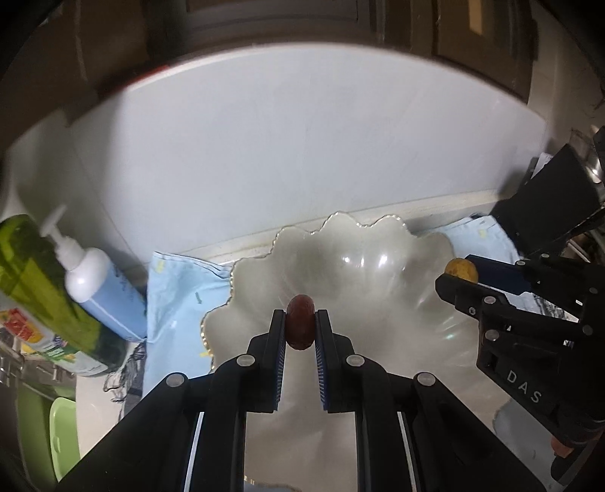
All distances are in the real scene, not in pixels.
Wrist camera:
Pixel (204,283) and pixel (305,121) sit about 0.203 m from each other.
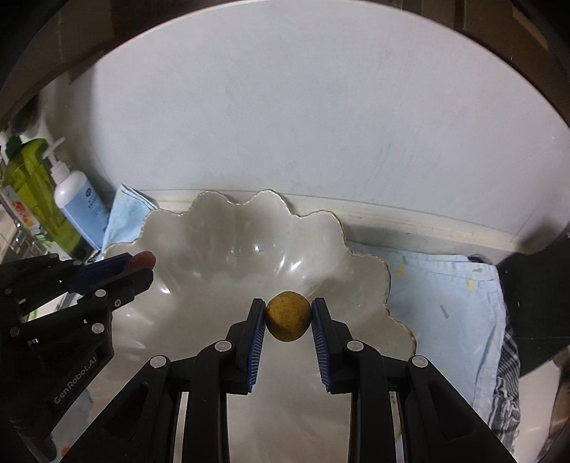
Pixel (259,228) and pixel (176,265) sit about 0.098 m from each other.
